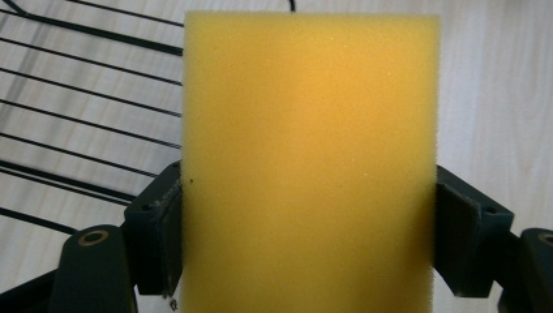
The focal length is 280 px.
The depth of the spot at pixel column 171, row 194 is 7 cm.
In this image, the depth of the spot at pixel column 454, row 183 is roughly 8 cm.
From the viewpoint of this photo, the spot at pixel column 3, row 129 is 19 cm away.
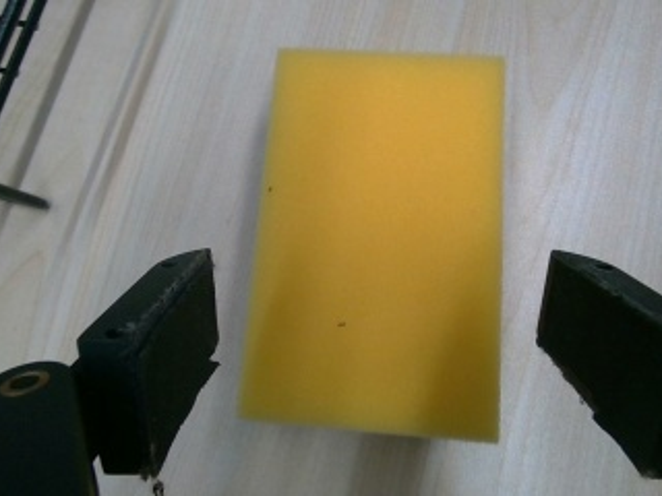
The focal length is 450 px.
The depth of the spot at pixel column 646, row 75 is 16 cm.
In this image, the depth of the spot at pixel column 553, row 240 is roughly 16 cm.
From the viewpoint of this photo, the spot at pixel column 553, row 348 is 9 cm away.
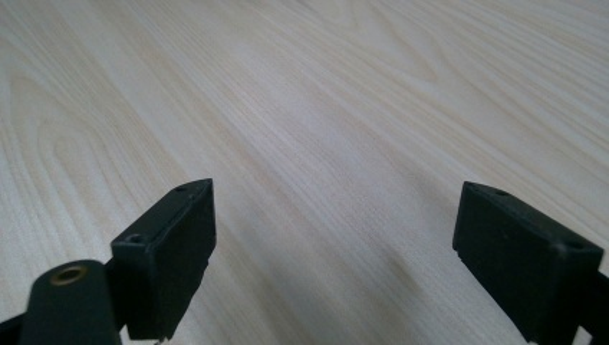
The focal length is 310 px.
The depth of the spot at pixel column 99, row 68 is 17 cm.
In this image, the depth of the spot at pixel column 85, row 322 is roughly 5 cm.
From the viewpoint of this photo, the spot at pixel column 81, row 117 is 15 cm away.
